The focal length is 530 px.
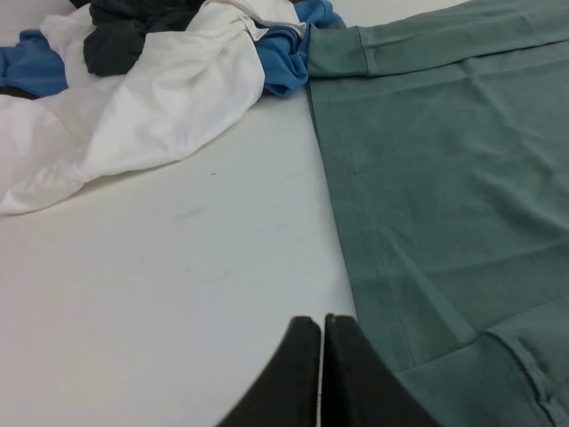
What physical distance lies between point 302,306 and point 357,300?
3.1 centimetres

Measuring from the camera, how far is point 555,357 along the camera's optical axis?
24.3cm

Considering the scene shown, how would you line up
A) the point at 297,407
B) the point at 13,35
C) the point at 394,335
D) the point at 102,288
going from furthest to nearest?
the point at 13,35 > the point at 102,288 > the point at 394,335 > the point at 297,407

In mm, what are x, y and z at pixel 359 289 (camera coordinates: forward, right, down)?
(297, 42, 43)

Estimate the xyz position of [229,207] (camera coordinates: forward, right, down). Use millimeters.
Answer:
(380, -39, -4)

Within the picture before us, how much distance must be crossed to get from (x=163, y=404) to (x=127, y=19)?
409mm

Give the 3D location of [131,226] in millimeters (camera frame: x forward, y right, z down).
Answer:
(382, -107, 9)

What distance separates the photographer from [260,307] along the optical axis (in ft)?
0.988

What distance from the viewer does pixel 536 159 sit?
1.188ft

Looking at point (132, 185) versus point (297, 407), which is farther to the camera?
point (132, 185)

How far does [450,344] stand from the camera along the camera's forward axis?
25.9 centimetres

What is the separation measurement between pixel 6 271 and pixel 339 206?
0.741ft

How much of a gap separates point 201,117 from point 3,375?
249 mm

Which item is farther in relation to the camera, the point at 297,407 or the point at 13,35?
the point at 13,35

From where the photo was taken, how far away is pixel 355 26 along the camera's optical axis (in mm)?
559

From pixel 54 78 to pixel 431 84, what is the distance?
370mm

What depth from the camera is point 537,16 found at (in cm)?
52.8

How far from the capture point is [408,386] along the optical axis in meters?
0.245

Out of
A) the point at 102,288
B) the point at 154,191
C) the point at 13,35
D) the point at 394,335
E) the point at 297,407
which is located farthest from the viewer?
the point at 13,35

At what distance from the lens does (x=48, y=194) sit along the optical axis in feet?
1.347

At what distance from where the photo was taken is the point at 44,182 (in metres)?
0.409

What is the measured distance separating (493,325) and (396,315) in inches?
1.89

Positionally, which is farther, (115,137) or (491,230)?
(115,137)
